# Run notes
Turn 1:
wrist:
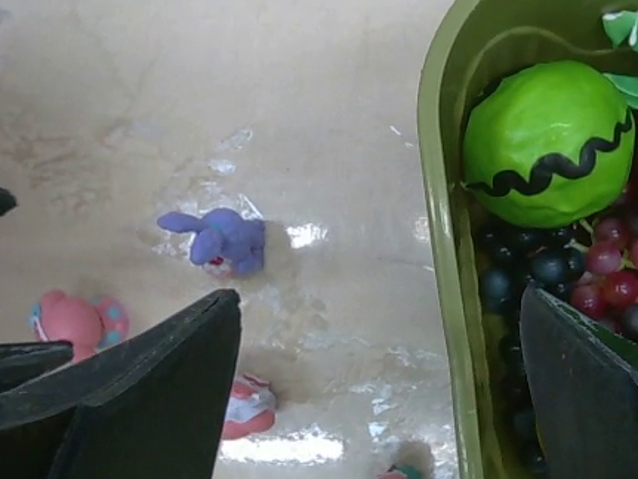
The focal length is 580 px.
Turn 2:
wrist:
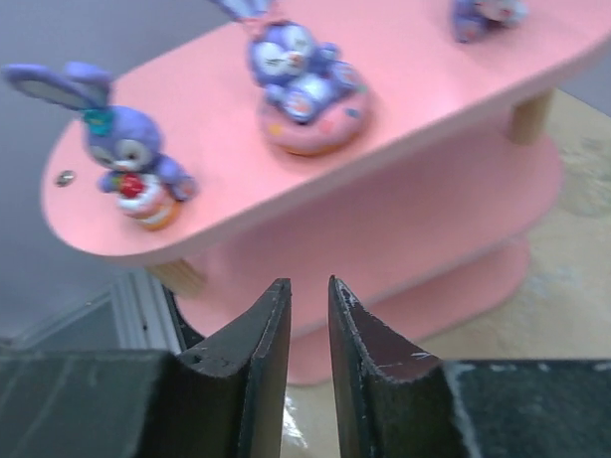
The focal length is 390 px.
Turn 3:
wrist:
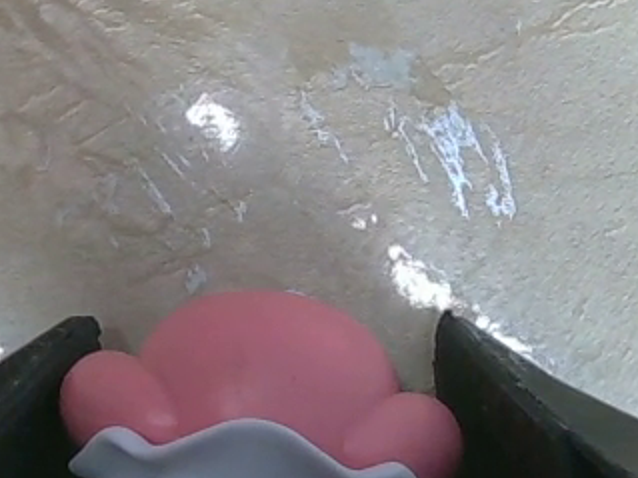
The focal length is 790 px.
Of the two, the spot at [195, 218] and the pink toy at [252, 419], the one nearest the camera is the pink toy at [252, 419].
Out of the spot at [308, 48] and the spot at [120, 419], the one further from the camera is the spot at [308, 48].
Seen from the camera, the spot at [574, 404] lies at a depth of 10.1 cm.
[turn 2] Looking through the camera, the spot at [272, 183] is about 21.1 cm away.
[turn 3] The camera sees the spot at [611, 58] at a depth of 15.8 cm.
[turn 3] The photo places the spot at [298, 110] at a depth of 15.7 cm.
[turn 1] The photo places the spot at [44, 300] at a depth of 40.9 cm.
